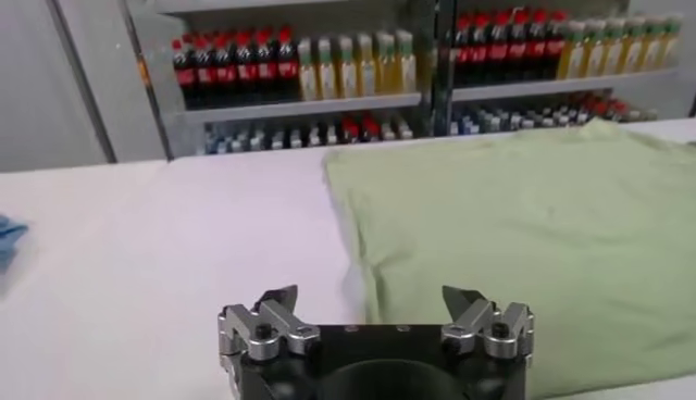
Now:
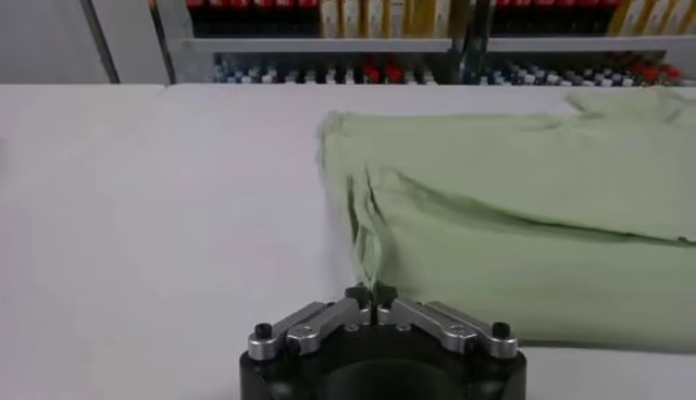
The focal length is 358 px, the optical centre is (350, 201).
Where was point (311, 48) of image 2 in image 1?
[295, 111]
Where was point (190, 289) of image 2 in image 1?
[207, 333]
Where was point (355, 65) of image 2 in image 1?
[336, 122]
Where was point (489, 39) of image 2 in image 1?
[453, 91]
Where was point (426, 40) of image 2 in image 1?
[398, 96]
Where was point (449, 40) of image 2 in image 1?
[418, 94]
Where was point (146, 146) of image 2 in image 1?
[156, 215]
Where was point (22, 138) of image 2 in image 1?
[46, 218]
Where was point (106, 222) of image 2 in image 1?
[129, 284]
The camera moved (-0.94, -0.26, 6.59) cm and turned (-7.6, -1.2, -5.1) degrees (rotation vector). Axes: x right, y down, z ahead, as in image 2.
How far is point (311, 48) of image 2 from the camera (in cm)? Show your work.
In image 1: (295, 111)
Lens distortion: small
Corrected for the turn = (295, 111) rotated by (7.6, 1.2, 5.1) degrees = (311, 54)
Parallax in y = 54 - 48 = 6 px, too small to triangulate
Depth ≈ 118.5 cm
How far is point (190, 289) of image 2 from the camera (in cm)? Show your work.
In image 1: (207, 333)
Lens distortion: small
Corrected for the turn = (207, 333) rotated by (7.6, 1.2, 5.1) degrees = (212, 268)
Parallax in x = 212 - 190 = 22 px
Pixels from centre = 212 - 350 = -138 px
Depth = (focal length × move right - pixels from centre × move ahead) / parallax = (358 × (-0.94) - (-138) × 6.59) / 22 = (-336.52 - (-909.42)) / 22 = 572.9 / 22 = 26.0 cm
